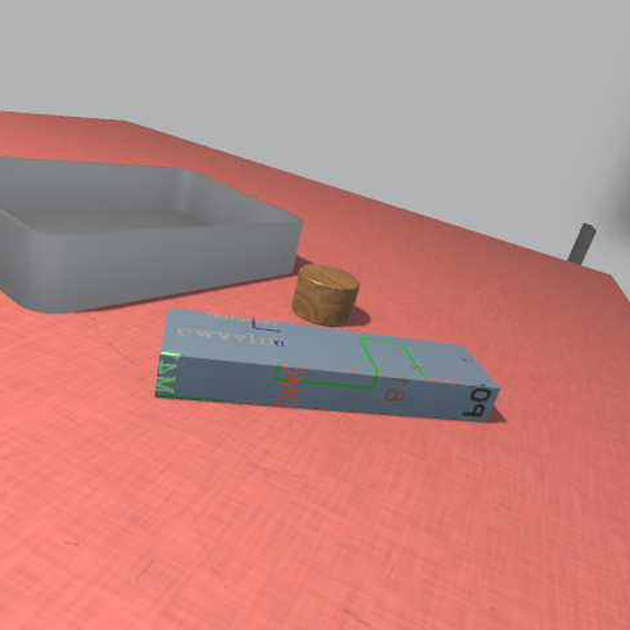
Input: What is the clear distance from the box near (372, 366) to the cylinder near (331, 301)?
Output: 5 cm
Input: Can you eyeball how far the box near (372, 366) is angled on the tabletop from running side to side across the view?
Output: 10°
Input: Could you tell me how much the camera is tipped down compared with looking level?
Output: 23°
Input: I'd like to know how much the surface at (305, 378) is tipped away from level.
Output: 90°
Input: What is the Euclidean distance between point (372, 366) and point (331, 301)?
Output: 9 cm
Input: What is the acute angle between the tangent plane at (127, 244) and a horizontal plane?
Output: 90°
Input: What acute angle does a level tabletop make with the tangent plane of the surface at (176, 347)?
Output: 1°
